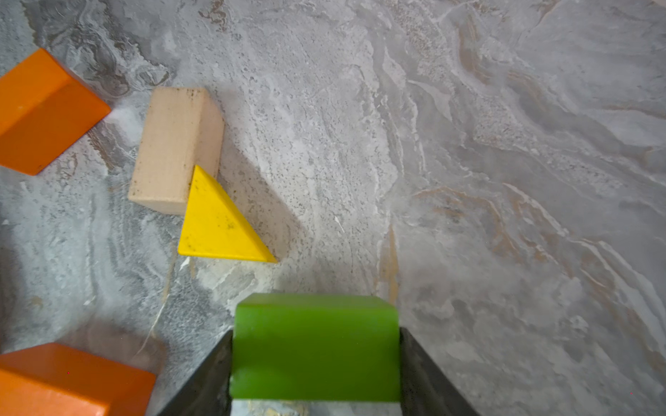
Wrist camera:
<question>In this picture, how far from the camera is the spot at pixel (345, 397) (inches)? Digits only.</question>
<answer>3.4</answer>
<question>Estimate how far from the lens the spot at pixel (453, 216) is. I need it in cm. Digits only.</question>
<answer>14.5</answer>
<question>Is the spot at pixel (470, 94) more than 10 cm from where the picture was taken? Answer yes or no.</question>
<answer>Yes</answer>
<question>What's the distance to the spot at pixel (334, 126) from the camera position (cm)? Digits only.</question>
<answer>15.5</answer>
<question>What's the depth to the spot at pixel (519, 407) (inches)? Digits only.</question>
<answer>4.9</answer>
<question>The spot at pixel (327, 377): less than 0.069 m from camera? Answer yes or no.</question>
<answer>No</answer>
